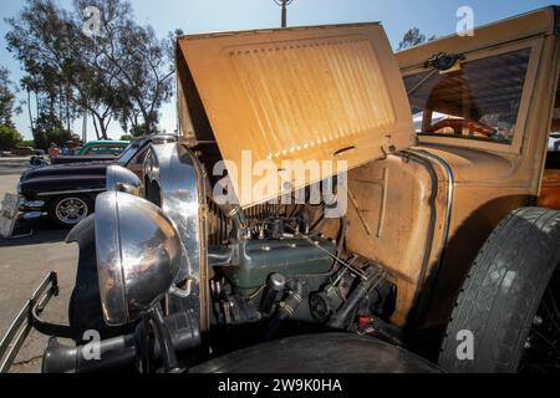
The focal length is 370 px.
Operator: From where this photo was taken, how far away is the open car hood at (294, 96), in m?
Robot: 1.421 m
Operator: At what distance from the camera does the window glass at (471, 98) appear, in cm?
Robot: 185.9 cm
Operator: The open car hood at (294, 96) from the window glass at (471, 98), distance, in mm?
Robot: 1018 mm
